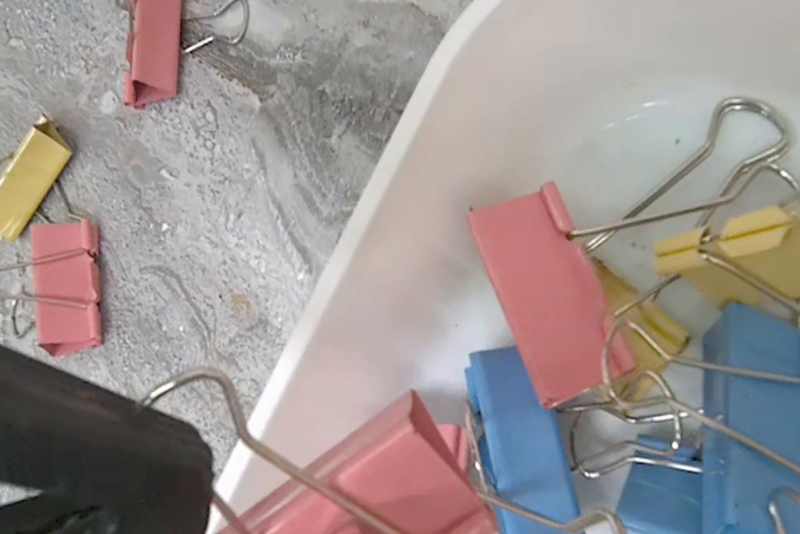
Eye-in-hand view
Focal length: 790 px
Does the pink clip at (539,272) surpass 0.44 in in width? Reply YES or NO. YES
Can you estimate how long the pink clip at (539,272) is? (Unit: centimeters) 5 cm
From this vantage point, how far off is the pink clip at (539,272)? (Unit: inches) 8 in
